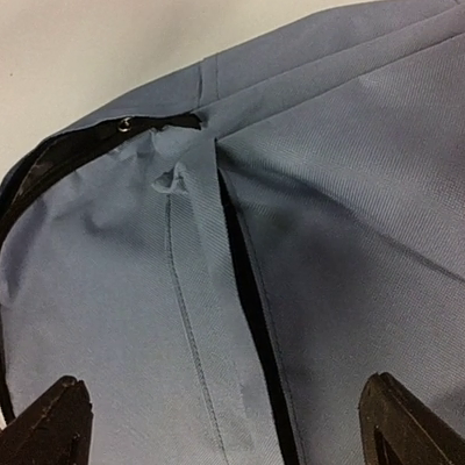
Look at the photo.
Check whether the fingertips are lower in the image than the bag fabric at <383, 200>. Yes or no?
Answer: yes
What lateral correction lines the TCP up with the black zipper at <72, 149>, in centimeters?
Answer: left: 9.9 centimeters
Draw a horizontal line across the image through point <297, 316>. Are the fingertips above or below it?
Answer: below
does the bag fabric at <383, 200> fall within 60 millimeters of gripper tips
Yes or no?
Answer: no
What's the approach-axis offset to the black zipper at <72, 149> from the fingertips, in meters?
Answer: approx. 0.163 meters
